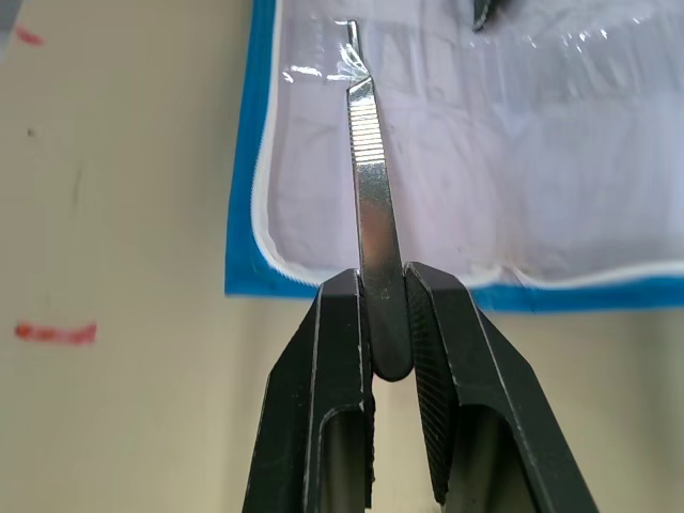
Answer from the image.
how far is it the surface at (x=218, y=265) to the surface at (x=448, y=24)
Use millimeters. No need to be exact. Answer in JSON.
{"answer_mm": 129}
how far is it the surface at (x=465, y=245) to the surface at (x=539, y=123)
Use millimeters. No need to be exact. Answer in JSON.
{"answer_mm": 64}
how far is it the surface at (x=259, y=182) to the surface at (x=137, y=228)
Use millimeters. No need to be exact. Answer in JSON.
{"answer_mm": 40}
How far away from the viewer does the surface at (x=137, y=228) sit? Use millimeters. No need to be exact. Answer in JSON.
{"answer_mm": 127}
